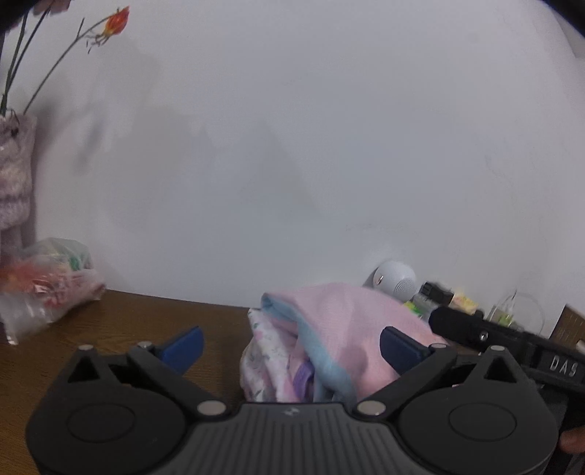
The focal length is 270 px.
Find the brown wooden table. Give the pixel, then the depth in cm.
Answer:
(139,322), 28.8 cm

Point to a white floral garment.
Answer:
(267,351)

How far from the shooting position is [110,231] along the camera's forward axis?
323 mm

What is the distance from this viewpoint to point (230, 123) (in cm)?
32.8

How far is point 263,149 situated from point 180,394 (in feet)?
1.149

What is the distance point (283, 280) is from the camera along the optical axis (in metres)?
0.438

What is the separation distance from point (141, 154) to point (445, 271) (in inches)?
25.32

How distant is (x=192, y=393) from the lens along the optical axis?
0.065 metres

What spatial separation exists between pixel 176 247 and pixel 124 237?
0.267ft

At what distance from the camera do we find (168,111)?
294 mm

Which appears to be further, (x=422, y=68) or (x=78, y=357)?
(x=422, y=68)

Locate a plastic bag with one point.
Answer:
(48, 285)

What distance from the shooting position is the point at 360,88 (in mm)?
359

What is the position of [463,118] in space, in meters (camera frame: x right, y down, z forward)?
(0.366, -0.310, 0.434)

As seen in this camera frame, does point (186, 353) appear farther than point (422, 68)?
No

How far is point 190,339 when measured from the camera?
123 millimetres

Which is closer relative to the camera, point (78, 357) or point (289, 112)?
point (78, 357)

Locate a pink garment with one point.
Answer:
(347, 322)

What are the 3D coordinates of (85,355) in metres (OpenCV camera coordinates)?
(-0.076, 0.034, 0.074)

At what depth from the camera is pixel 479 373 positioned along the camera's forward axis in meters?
0.067

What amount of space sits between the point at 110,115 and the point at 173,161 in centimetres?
12.1
